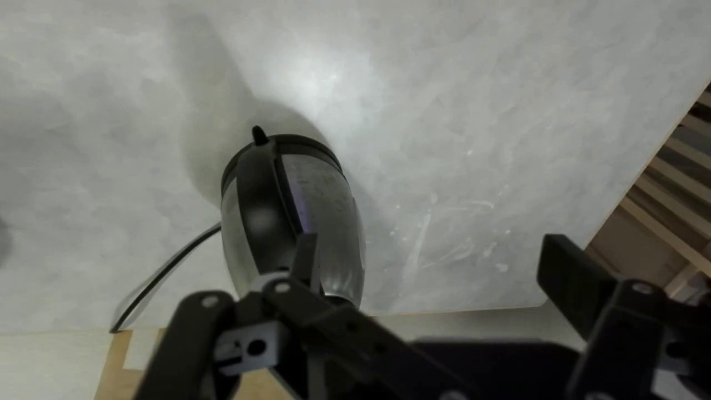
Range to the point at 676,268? 0.960 m
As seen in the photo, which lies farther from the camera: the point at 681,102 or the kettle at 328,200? The point at 681,102
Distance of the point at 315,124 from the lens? 0.494 m
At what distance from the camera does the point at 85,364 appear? 0.651 m
